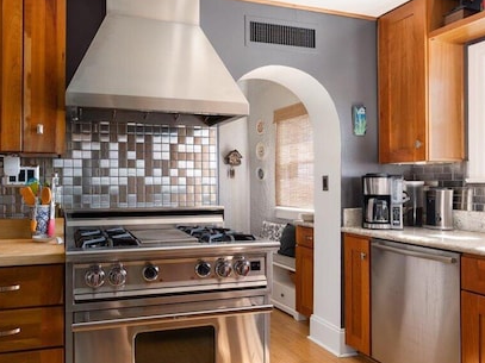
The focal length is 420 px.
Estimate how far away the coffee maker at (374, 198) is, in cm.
287.1
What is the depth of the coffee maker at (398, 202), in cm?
284.8
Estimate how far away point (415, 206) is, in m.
3.05
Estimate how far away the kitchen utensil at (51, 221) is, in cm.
214.5
